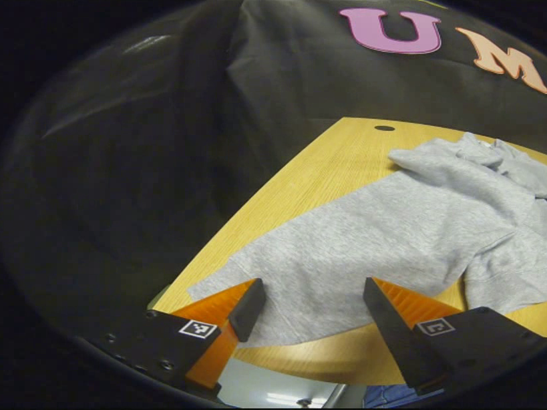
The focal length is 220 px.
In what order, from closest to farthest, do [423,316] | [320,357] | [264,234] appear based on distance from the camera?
[423,316]
[320,357]
[264,234]

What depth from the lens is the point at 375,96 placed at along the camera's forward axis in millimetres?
630

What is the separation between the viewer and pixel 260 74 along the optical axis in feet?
1.954

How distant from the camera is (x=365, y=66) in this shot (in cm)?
56.6

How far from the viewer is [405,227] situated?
0.175 metres

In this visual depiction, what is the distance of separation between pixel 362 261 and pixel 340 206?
8.1cm

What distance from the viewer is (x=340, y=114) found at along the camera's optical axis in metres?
0.729

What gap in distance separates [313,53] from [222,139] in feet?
1.605

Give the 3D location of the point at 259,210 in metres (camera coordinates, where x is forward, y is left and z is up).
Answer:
(0.248, 0.017, -0.007)

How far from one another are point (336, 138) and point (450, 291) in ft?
1.262

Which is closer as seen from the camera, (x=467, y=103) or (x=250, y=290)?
(x=250, y=290)

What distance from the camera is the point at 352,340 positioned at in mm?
115

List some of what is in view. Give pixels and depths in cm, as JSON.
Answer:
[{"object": "grey long-sleeved garment", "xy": [406, 231], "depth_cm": 17.1}, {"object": "wooden table", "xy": [313, 177], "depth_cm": 28.9}]

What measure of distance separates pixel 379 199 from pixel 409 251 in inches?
3.33

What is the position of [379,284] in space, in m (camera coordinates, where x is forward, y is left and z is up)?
(0.119, -0.068, -0.060)

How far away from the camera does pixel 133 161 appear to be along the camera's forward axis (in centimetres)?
39.9

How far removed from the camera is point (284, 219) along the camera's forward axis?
228mm

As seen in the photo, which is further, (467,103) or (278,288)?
(467,103)
